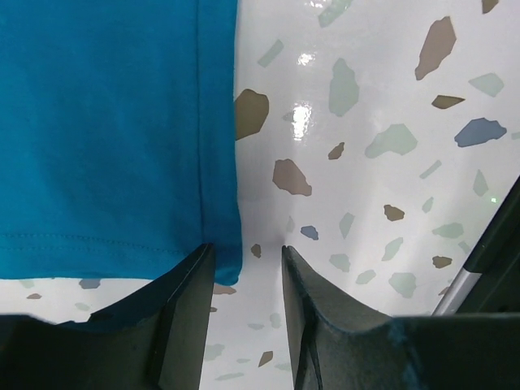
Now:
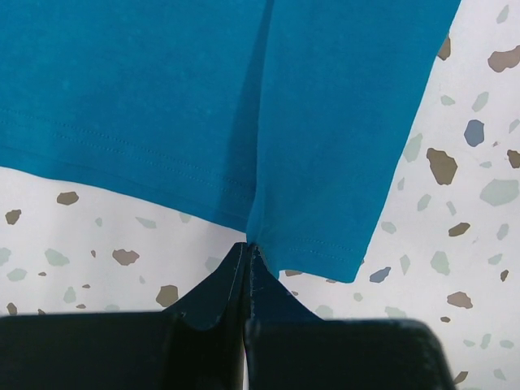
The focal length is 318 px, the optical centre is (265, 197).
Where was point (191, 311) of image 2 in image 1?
on the gripper
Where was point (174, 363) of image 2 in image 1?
on the gripper
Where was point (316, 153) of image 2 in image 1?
out of view
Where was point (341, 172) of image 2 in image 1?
out of view
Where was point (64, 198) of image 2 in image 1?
out of view
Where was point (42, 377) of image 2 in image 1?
on the gripper
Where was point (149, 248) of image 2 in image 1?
out of view
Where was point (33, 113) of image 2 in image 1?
out of view
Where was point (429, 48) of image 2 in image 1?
out of view
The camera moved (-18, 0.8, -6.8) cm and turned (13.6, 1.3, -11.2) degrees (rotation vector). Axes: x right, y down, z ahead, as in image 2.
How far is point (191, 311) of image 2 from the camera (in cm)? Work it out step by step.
Same point in image 1: it moves with the camera, so can't triangulate
Depth ~ 7.3 cm
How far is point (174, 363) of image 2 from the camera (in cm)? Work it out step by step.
Same point in image 1: it moves with the camera, so can't triangulate
Depth ~ 3.7 cm
